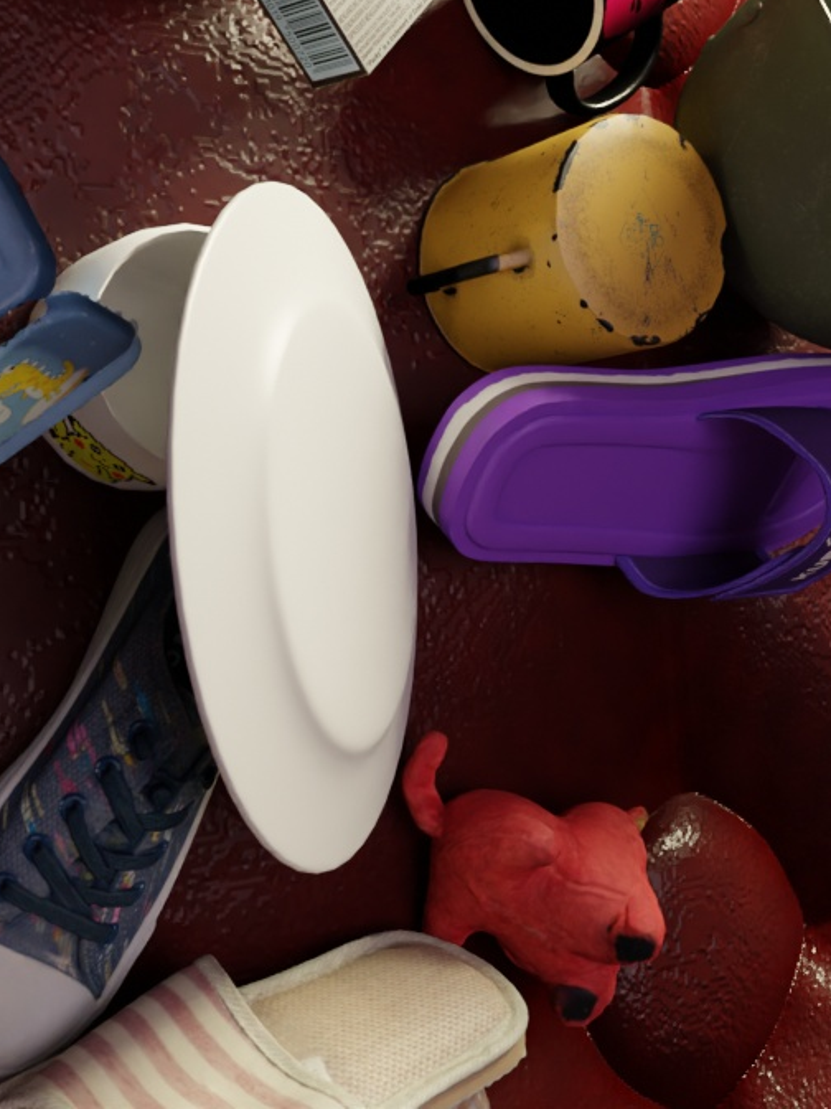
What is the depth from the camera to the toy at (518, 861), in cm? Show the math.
Opposite edges: (409, 813), (661, 908)
Actual span across the line of sight ~ 11.6 cm
Apparent span = sqrt((661 - 409)**2 + (908 - 813)**2) = 269 px
Focal length ~ 1510 px
Depth = focal length * actual span / apparent span = 1510 * 11.6 / 269 = 65.1 cm
